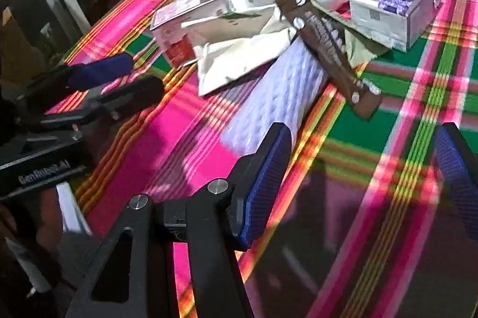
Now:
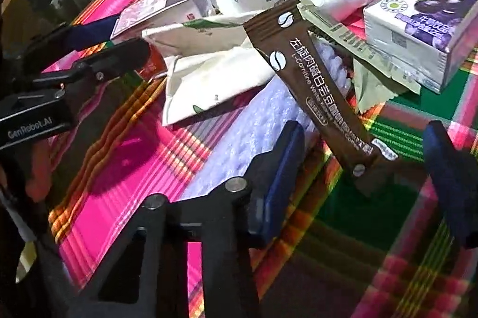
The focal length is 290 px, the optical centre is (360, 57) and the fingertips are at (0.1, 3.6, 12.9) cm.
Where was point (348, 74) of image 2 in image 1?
[342, 42]
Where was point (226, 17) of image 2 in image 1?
[251, 9]
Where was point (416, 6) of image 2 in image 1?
out of view
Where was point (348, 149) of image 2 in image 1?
[346, 81]
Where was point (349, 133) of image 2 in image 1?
[347, 73]
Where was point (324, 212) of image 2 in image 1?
[333, 132]
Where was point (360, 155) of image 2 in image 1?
[355, 87]
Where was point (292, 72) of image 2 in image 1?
[308, 30]
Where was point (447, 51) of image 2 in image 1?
[407, 16]
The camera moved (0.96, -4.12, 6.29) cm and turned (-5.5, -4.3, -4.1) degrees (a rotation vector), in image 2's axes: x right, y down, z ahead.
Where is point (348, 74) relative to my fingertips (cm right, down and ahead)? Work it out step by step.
Match in image 1: (342, 42)
Lens distortion: small
Corrected for the turn = (342, 42) rotated by (5.5, 4.3, 4.1) degrees = (366, 13)
Parallax in y = 13 - 74 = -61 px
Pixels from centre = 13 - 57 = -44 px
Depth = (focal length × move down - pixels from centre × move ahead) / parallax = (290 × (-4.12) - (-44) × 6.29) / (-61) = (-1194.8 - (-276.76)) / (-61) = -918.04 / (-61) = 15.0 cm
Right of the camera = (x - centre x) × depth / focal length = (348 - 360) × 15.0 / 290 = -0.6 cm
Down from the camera = (y - centre y) × depth / focal length = (74 - 57) × 15.0 / 290 = 0.9 cm
Offset = (right, down, depth) - fingertips = (-0.6, 0.9, 15.0) - (0.1, 3.6, 12.9) = (-0.7, -2.7, 2.1) cm
Is that point where the fingertips would close? no
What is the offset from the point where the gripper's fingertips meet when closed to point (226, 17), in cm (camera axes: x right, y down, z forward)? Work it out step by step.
Match in image 1: (251, 9)
Lens distortion: significant, but it mostly cancels in the depth
Corrected for the turn = (251, 9) rotated by (5.5, 4.3, 4.1) degrees = (278, -26)
Parallax in x = 278 - 226 = 52 px
Pixels from centre = 278 - 360 = -82 px
Depth = (focal length × move right - pixels from centre × move ahead) / parallax = (290 × 0.96 - (-82) × 6.29) / 52 = (278.4 - (-515.78)) / 52 = 794.18 / 52 = 15.3 cm
Right of the camera ≈ -7.7 cm
Down from the camera ≈ -2.3 cm
Offset = (right, down, depth) - fingertips = (-7.7, -2.3, 15.3) - (0.1, 3.6, 12.9) = (-7.8, -5.9, 2.4) cm
Is that point where the fingertips would close? no
